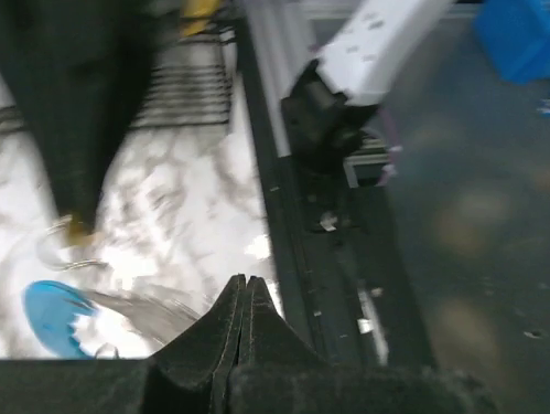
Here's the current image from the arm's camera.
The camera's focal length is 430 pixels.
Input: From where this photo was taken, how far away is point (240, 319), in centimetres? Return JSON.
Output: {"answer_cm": 10}
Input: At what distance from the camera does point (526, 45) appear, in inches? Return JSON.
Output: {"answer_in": 25}
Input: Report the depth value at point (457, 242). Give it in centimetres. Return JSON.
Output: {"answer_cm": 55}
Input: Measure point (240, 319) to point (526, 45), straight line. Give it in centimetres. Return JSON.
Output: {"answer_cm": 70}
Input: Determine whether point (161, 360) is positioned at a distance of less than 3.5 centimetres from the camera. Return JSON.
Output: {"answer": false}
